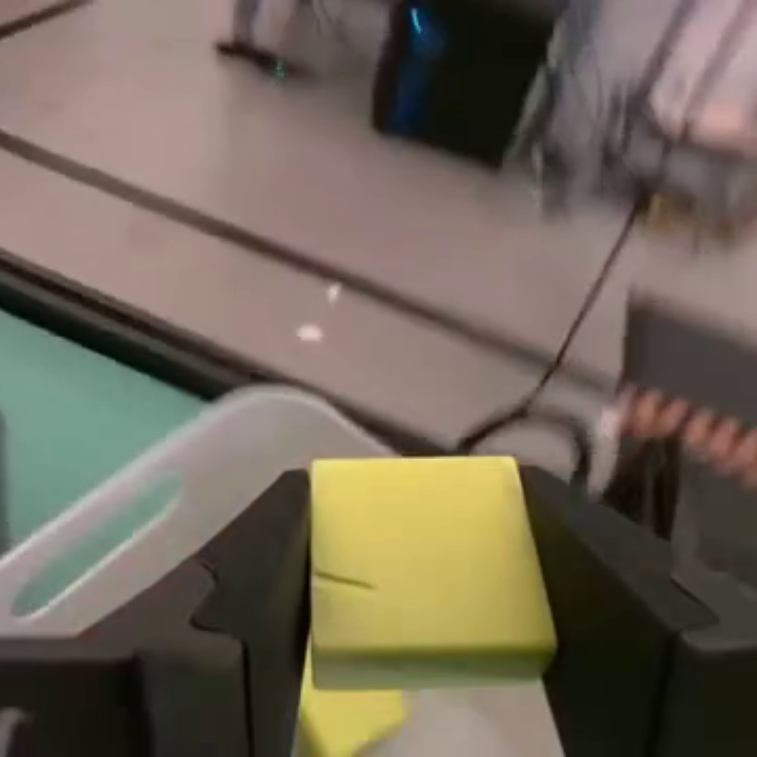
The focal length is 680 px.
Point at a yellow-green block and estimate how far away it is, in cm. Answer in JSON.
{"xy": [430, 606], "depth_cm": 8.7}
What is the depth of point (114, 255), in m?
1.594
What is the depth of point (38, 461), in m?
0.264
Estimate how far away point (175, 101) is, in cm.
212.0
